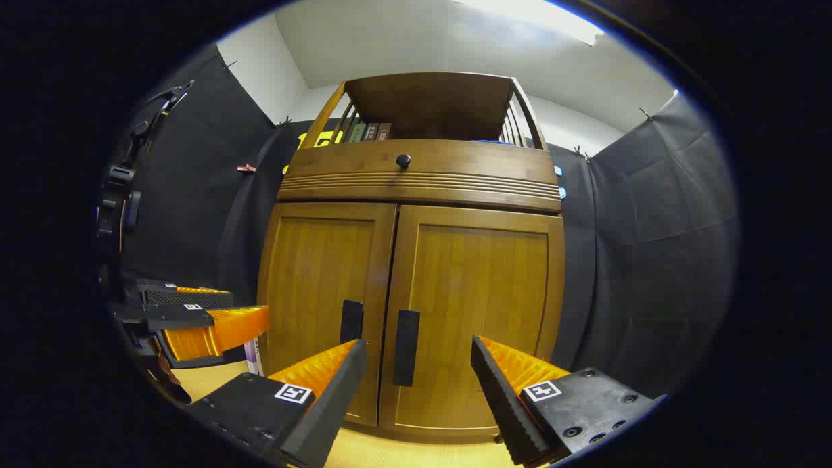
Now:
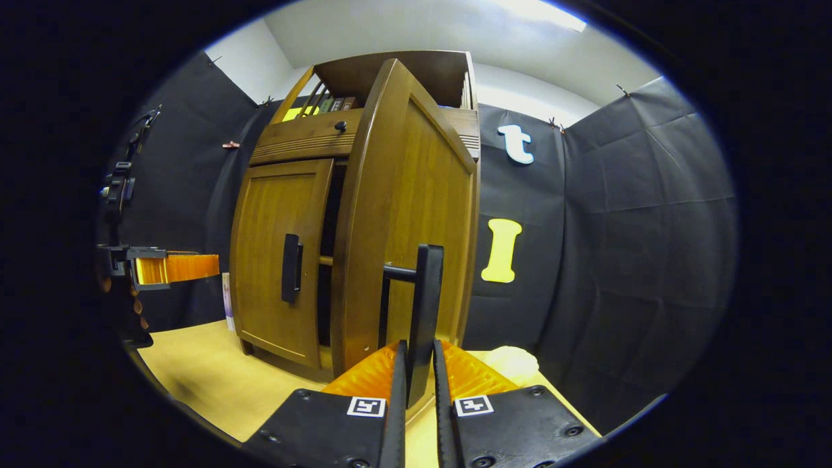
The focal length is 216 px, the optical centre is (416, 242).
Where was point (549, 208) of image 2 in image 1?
[582, 244]
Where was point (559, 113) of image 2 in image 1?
[581, 141]
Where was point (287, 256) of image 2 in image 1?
[345, 323]
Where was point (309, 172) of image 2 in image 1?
[365, 219]
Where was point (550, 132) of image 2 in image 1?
[577, 162]
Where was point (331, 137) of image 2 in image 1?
[390, 174]
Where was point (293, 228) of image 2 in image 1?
[348, 287]
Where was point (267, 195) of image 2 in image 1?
[306, 242]
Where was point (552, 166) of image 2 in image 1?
[582, 199]
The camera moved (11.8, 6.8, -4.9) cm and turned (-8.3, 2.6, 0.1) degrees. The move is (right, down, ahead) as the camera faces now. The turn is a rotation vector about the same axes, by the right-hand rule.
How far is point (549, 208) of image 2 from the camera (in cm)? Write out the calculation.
Match in image 1: (582, 244)
Lens distortion: too large to triangulate
Depth by eye ≈ 91.9 cm
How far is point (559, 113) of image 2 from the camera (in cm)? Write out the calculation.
Match in image 1: (581, 141)
Lens distortion: too large to triangulate
Depth by eye ≈ 105.5 cm
